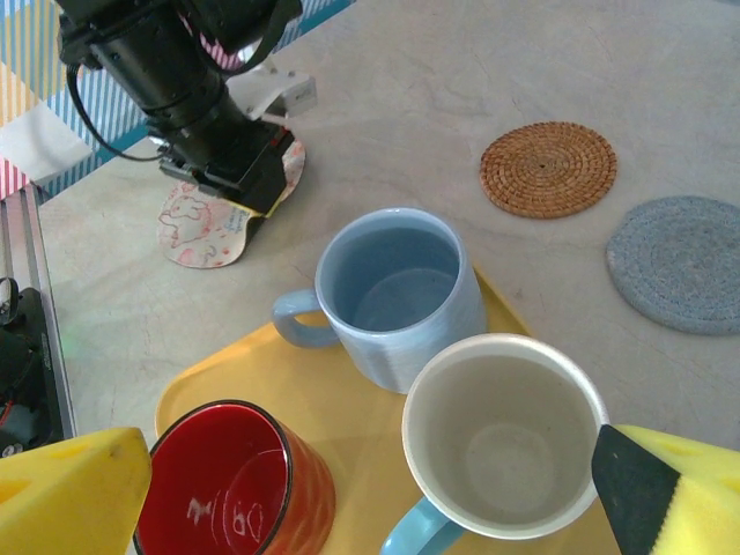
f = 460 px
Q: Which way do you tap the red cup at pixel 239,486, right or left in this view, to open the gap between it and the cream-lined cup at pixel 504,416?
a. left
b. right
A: a
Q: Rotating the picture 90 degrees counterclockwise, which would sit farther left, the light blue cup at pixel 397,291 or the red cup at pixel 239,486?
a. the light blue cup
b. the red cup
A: a
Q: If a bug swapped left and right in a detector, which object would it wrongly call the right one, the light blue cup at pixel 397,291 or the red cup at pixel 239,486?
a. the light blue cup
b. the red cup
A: b
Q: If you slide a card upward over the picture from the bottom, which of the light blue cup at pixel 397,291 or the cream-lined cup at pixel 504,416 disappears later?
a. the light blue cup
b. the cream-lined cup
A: a
